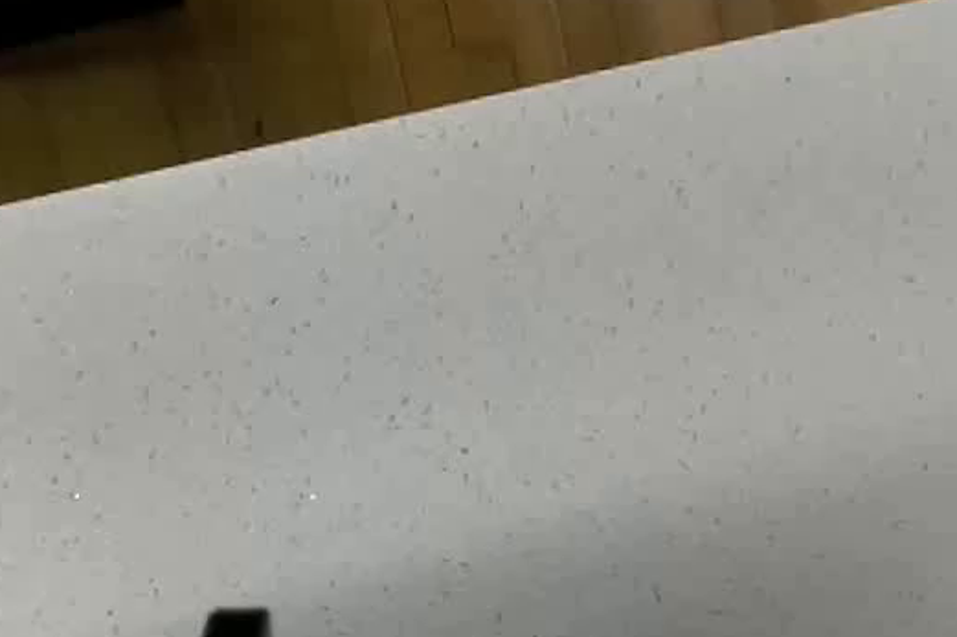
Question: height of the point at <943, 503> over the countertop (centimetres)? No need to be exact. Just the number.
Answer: 0

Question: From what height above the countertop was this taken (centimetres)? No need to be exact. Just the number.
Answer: 51

